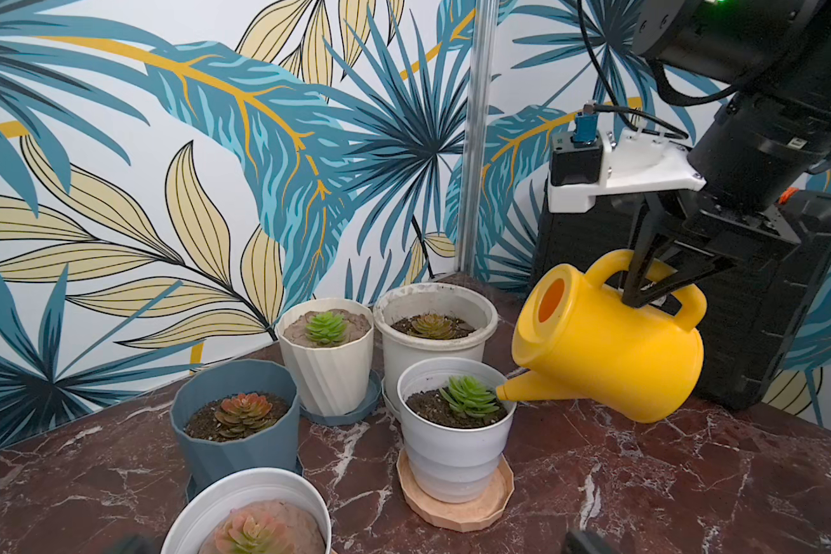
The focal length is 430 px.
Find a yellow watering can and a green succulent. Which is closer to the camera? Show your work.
Yellow watering can: at (612, 358), depth: about 34.6 cm
Green succulent: at (468, 397), depth: about 48.0 cm
Compare the depths: 34.6 < 48.0
Answer: yellow watering can
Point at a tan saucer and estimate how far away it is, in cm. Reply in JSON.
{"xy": [456, 508], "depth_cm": 47.6}
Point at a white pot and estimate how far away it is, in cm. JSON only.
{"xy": [454, 457], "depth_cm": 43.8}
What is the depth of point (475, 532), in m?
0.463
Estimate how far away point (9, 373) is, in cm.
58.3
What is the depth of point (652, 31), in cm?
24.4
